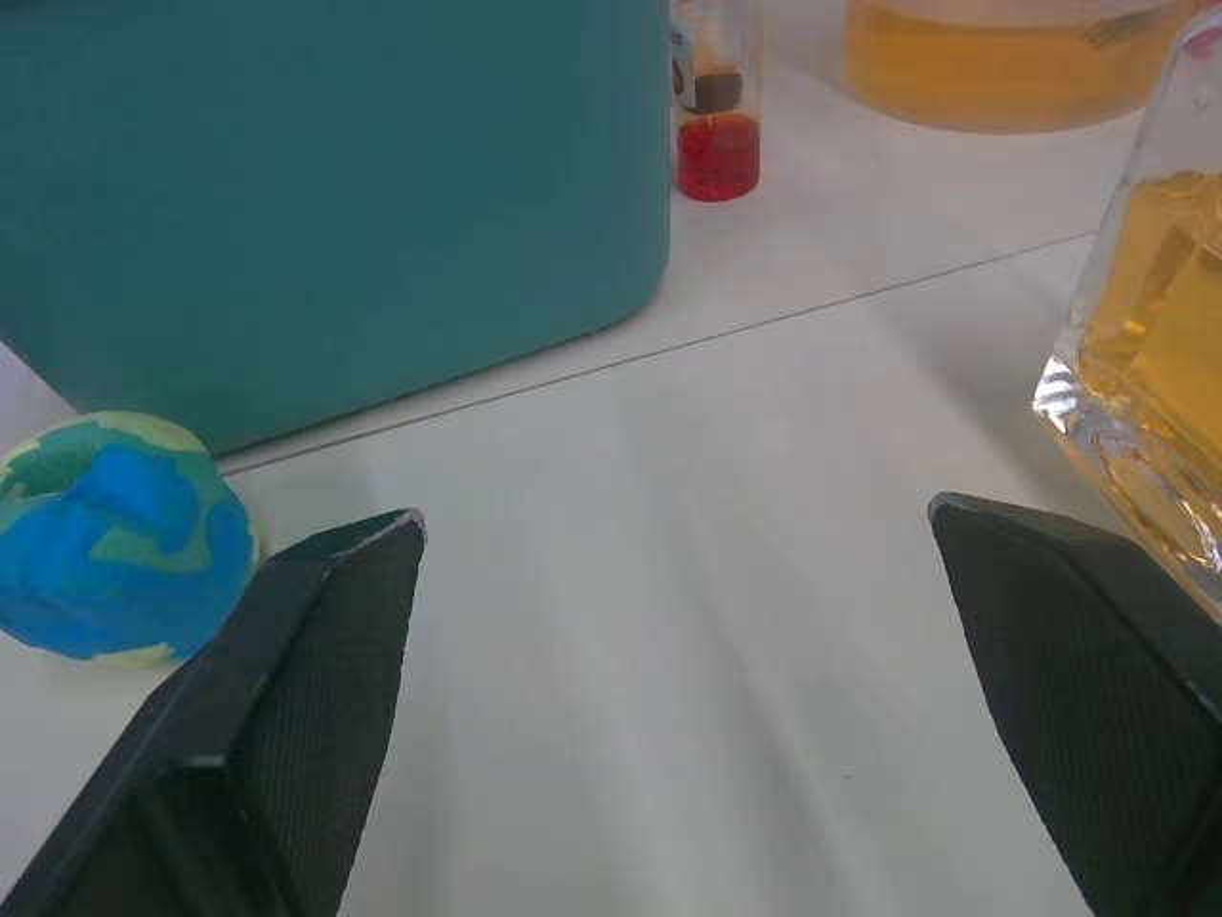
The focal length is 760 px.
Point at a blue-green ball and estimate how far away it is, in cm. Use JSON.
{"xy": [121, 537], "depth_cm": 18.3}
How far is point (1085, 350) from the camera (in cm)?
21.1
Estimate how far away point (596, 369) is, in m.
0.289
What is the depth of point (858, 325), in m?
0.288
